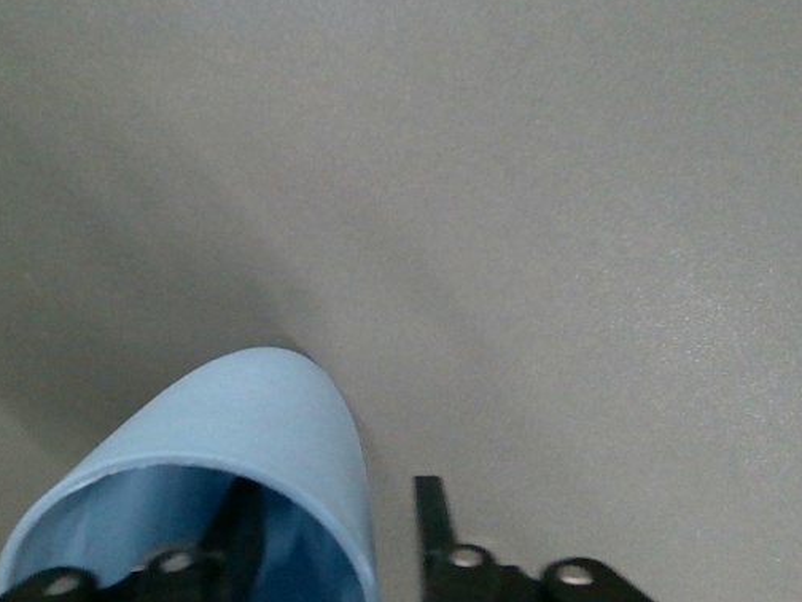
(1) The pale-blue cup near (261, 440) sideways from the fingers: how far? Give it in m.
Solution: Left 0.015 metres
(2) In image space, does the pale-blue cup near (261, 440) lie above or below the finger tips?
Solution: Above
